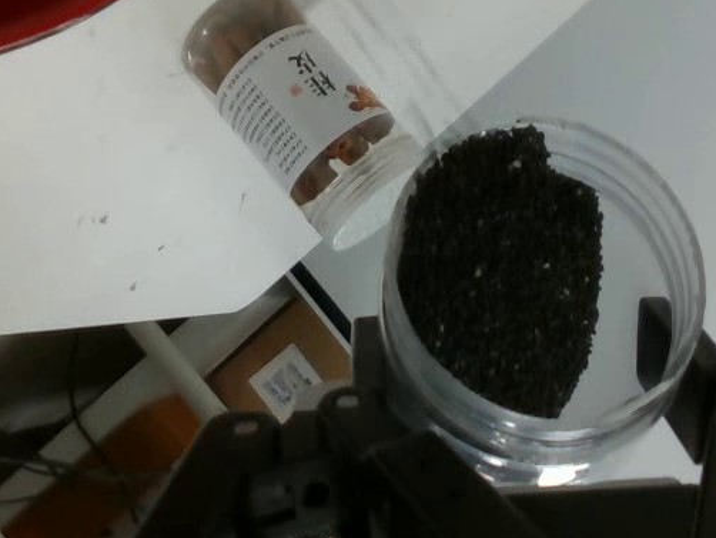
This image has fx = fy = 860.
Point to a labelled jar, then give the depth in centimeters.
x=297, y=112, 38.3 cm
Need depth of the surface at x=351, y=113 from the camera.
Roughly 38.3 cm
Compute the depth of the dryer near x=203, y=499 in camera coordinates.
Dryer not visible
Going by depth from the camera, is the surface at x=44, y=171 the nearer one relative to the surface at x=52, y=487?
Yes
